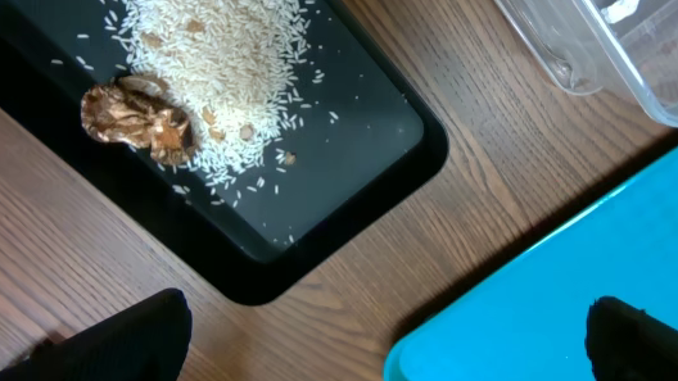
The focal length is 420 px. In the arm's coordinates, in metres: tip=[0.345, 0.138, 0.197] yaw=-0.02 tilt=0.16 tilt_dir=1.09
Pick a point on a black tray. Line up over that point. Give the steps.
Black tray: at (370, 157)
Where the gripper would land: (369, 123)
Gap right in the image ≈ 0.000 m
Gap up in the image ≈ -0.024 m
Image right, in the arm's axes = (cos(yaw), sin(yaw)) = (cos(-0.02), sin(-0.02)) = (1.000, -0.020)
Image up, in the arm's axes = (-sin(yaw), cos(yaw)) = (0.020, 1.000)
Move = gap right × image right + gap up × image up = 0.000 × (1.000, -0.020) + (-0.024) × (0.020, 1.000) = (0.000, -0.024) m
Target = tip + move = (0.345, 0.138) + (0.000, -0.024) = (0.345, 0.114) m
Distance to move = √(0.000² + (-0.024)²) = 0.024 m
Lined up before the move (within 0.02 m)? 0.024 ≥ 0.02, so no
